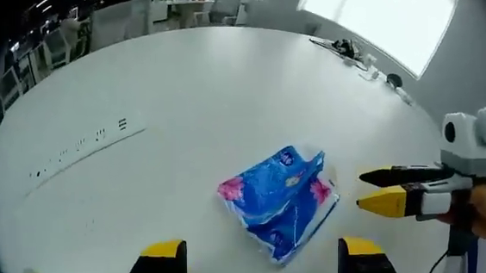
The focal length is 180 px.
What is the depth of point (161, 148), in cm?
21.5
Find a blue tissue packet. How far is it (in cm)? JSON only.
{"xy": [278, 201], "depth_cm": 18.4}
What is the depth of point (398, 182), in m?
0.187
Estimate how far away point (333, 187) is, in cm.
24.6
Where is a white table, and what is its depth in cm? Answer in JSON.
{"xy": [196, 77], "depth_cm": 33.6}
